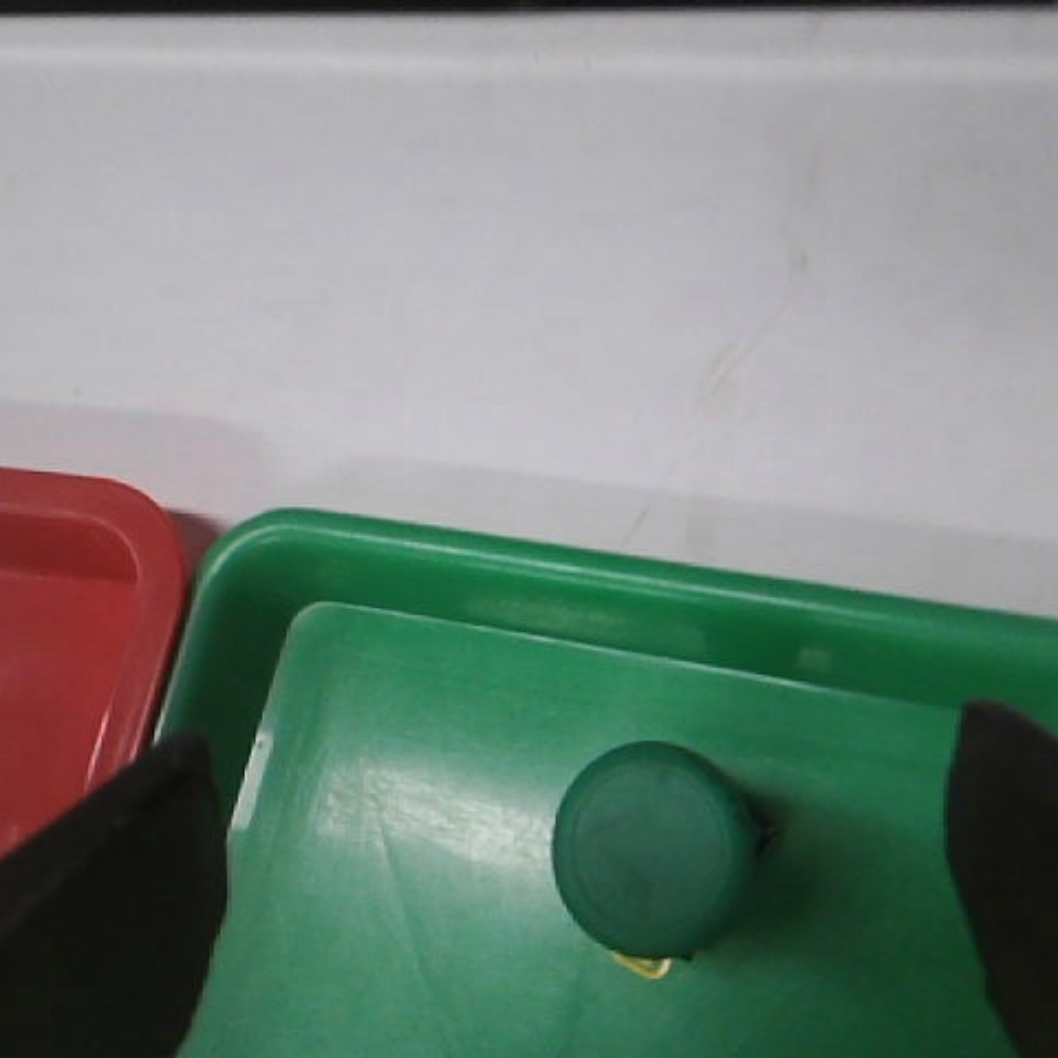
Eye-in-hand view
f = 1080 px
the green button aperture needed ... 3.7 centimetres.
